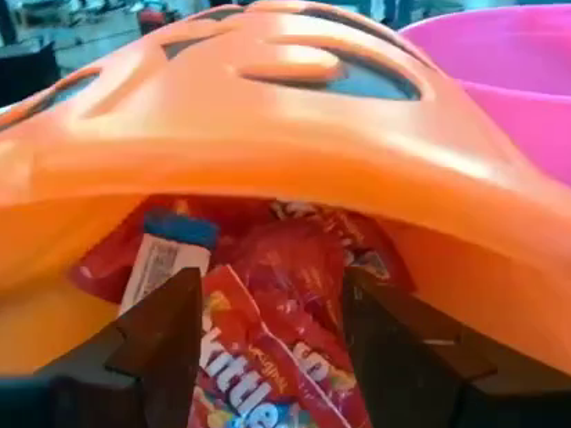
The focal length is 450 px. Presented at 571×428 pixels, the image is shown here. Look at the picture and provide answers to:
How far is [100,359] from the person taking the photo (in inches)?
2.36

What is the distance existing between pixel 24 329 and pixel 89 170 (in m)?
0.067

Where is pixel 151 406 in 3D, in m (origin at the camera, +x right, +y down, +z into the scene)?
(-0.019, 0.027, 0.061)

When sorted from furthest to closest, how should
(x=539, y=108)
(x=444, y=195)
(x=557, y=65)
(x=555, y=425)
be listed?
(x=557, y=65) > (x=539, y=108) > (x=444, y=195) > (x=555, y=425)

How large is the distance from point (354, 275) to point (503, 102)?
102 mm

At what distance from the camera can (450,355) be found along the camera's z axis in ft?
0.223

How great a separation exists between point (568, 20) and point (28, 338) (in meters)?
0.298

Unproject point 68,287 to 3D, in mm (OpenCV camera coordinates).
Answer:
(-63, 22, 124)

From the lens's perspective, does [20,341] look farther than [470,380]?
Yes

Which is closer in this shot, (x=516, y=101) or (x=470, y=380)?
(x=470, y=380)

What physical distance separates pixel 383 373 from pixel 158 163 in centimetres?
5.9

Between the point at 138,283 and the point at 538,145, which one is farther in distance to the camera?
the point at 538,145

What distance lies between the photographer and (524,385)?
2.31 inches

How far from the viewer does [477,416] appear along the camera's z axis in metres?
0.062

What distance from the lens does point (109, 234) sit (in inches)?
4.88

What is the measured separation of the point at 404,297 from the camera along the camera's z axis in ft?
0.289

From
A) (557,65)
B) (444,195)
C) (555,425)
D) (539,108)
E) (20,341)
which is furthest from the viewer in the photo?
(557,65)

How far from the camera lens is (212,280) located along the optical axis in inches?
5.05

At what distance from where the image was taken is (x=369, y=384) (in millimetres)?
96

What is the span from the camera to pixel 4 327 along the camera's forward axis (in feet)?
0.378

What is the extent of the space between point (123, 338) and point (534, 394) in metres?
0.054

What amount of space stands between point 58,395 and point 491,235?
0.077 metres

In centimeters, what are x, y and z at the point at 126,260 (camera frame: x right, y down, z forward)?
(-4.6, 1.3, 12.6)
